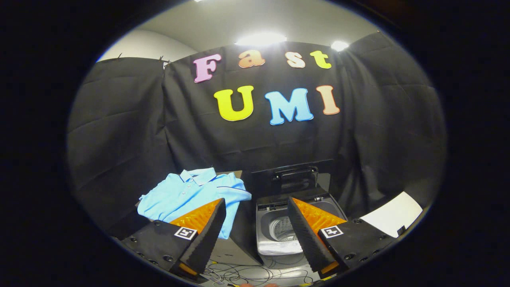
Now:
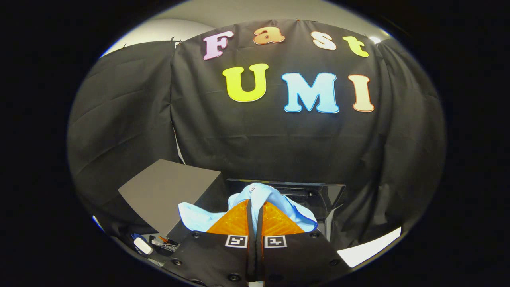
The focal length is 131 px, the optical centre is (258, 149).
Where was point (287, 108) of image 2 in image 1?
[272, 122]
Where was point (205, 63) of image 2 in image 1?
[197, 86]
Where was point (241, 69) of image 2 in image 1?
[230, 91]
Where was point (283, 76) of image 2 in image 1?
[266, 95]
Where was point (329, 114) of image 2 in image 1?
[306, 121]
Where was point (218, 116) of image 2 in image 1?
[213, 134]
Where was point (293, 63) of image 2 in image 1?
[273, 83]
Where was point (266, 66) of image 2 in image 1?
[251, 87]
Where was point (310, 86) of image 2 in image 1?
[288, 101]
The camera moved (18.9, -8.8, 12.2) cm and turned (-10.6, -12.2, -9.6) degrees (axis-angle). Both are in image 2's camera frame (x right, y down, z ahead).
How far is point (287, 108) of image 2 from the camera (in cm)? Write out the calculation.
In image 1: (272, 122)
Lens distortion: too large to triangulate
Estimated depth ≈ 78.8 cm
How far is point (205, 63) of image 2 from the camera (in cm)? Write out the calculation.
In image 1: (197, 86)
Lens distortion: too large to triangulate
Estimated depth ≈ 74.6 cm
